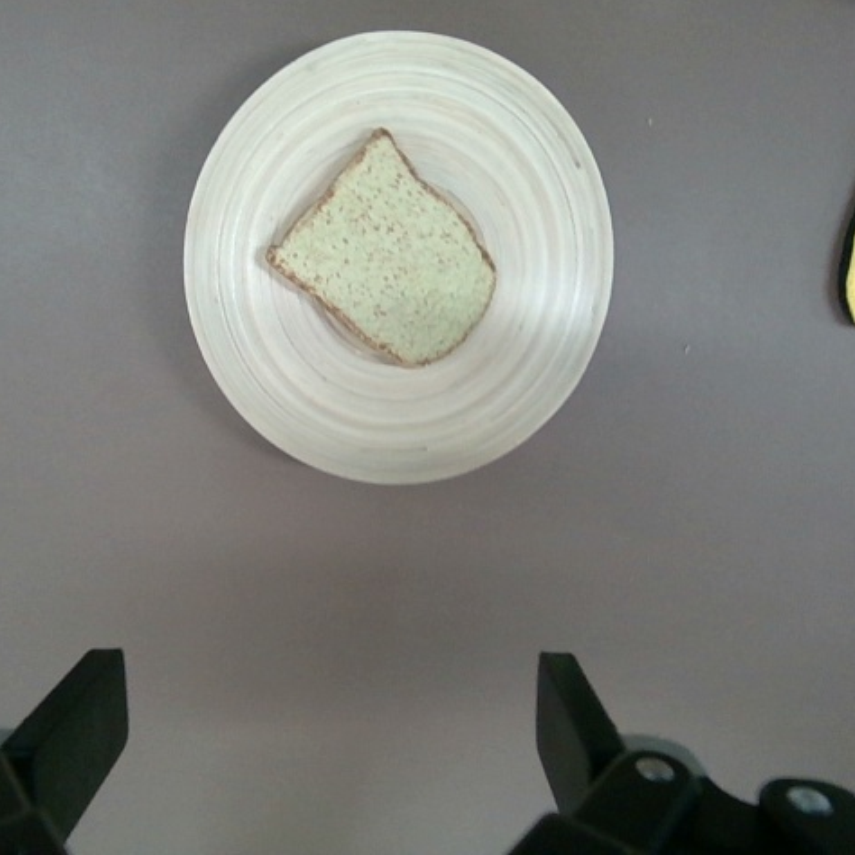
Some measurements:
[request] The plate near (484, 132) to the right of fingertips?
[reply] yes
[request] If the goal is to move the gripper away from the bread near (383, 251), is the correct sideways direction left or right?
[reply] left
